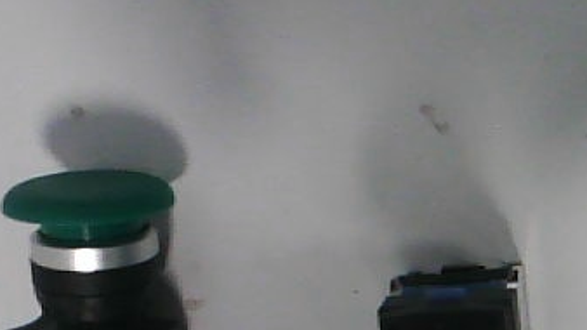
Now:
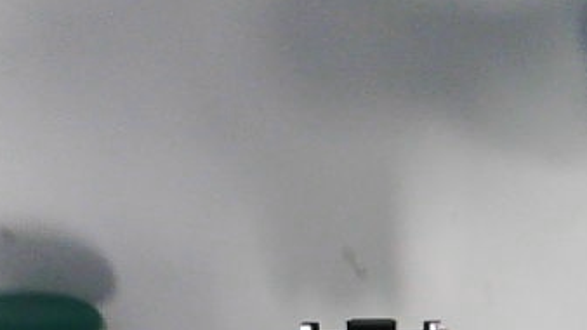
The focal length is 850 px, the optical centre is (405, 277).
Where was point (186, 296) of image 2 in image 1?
[259, 166]
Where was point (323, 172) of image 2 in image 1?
[394, 17]
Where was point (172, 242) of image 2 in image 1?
[240, 108]
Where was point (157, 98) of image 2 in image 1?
out of view
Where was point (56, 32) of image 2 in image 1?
out of view
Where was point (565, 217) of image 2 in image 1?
out of view
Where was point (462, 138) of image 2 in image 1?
out of view
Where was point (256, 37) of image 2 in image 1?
out of view
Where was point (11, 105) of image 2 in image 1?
out of view
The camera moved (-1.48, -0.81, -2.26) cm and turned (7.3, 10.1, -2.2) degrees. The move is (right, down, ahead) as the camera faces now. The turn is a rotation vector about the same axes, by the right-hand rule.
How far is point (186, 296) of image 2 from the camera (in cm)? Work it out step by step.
Match in image 1: (259, 166)
Lens distortion: small
With the camera's turn undone = (259, 166) rotated by (-7.3, -10.1, 2.2) degrees = (103, 264)
Disparity in x = 103 − 186 = -83 px
Pixels from centre = 103 − 405 = -302 px
Depth = (focal length × move right − pixels from centre × move ahead) / disparity = (850 × (-1.48) − (-302) × (-2.26)) / (-83) = (-1258 − 682.52) / (-83) = -1940.52 / (-83) = 23.4 cm
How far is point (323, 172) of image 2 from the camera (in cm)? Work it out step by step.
Match in image 1: (394, 17)
Lens distortion: small
With the camera's turn undone = (394, 17) rotated by (-7.3, -10.1, 2.2) degrees = (253, 125)
Disparity in x = 253 − 323 = -70 px
Pixels from centre = 253 − 405 = -152 px
Depth = (focal length × move right − pixels from centre × move ahead) / disparity = (850 × (-1.48) − (-152) × (-2.26)) / (-70) = (-1258 − 343.52) / (-70) = -1601.52 / (-70) = 22.9 cm
